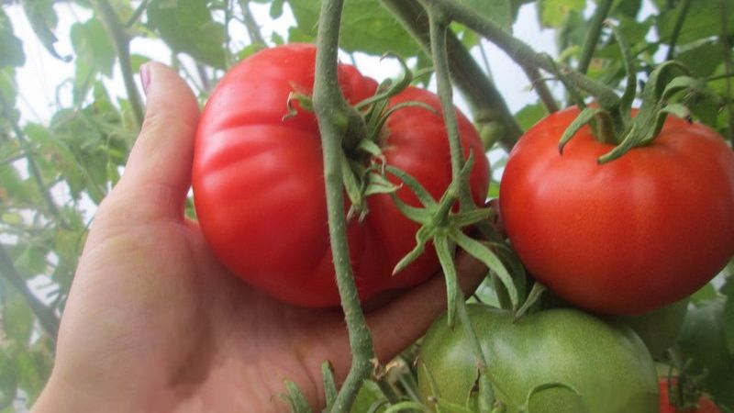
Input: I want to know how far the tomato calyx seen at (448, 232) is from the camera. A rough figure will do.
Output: 41 centimeters
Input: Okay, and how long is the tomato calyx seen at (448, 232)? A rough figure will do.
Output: 6 centimeters
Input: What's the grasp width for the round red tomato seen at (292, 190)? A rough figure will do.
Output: 12 centimeters
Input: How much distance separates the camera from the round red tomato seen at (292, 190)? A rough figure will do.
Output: 46 centimeters
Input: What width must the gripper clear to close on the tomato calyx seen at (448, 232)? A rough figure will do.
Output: 4 centimeters
